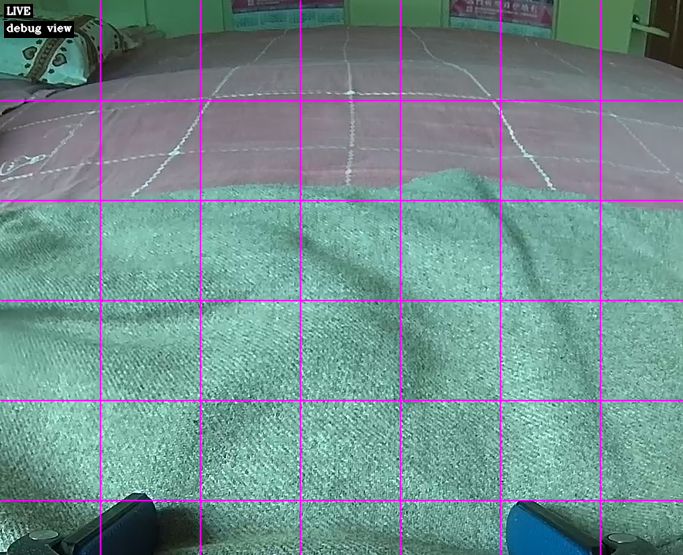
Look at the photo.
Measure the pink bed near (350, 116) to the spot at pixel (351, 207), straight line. 9.5in
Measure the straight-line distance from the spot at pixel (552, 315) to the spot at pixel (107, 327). 7.4in
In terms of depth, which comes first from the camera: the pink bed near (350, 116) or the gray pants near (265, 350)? The gray pants
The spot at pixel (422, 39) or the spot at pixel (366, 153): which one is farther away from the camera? The spot at pixel (422, 39)
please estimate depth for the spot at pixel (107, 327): 8.1in
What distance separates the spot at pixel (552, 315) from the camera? 8.6in
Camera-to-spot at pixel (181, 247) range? 9.7in
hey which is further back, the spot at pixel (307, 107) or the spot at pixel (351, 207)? The spot at pixel (307, 107)
